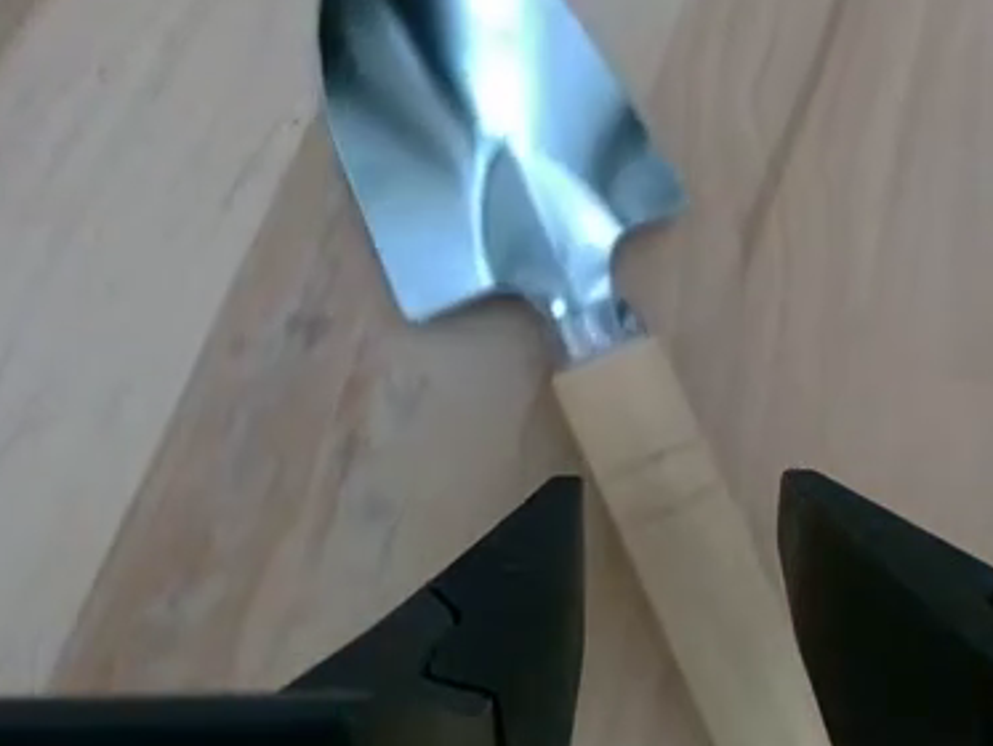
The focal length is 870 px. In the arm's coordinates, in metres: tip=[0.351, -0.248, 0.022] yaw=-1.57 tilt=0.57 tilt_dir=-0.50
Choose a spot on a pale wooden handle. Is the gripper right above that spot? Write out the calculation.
Pale wooden handle: at (666, 504)
Going straight down, the gripper lands at: (629, 499)
Offset right in the picture ≈ 0.006 m
Offset up in the picture ≈ -0.001 m
Picture right, in the arm's axes = (cos(yaw), sin(yaw)) = (cos(-1.57), sin(-1.57)) = (0.001, -1.000)
Picture up, in the arm's axes = (-sin(yaw), cos(yaw)) = (1.000, 0.001)
Move = offset right × picture right + offset up × picture up = 0.006 × (0.001, -1.000) + (-0.001) × (1.000, 0.001) = (-0.001, -0.006) m
Target = tip + move = (0.351, -0.248) + (-0.001, -0.006) = (0.350, -0.254) m
Length of the move = √((-0.001)² + (-0.006)²) = 0.006 m
Lined up (within 0.02 m)? 0.006 < 0.02, so yes
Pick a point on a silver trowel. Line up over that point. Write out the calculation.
Silver trowel: at (488, 145)
Going straight down, the gripper lands at: (629, 499)
Offset right in the picture ≈ -0.020 m
Offset up in the picture ≈ 0.054 m
Picture right, in the arm's axes = (cos(yaw), sin(yaw)) = (cos(-1.57), sin(-1.57)) = (0.001, -1.000)
Picture up, in the arm's axes = (-sin(yaw), cos(yaw)) = (1.000, 0.001)
Move = offset right × picture right + offset up × picture up = -0.020 × (0.001, -1.000) + 0.054 × (1.000, 0.001) = (0.054, 0.020) m
Target = tip + move = (0.351, -0.248) + (0.054, 0.020) = (0.405, -0.228) m
Length of the move = √(0.054² + 0.020²) = 0.058 m
Lined up before moving (within 0.02 m)? 0.058 ≥ 0.02, so no
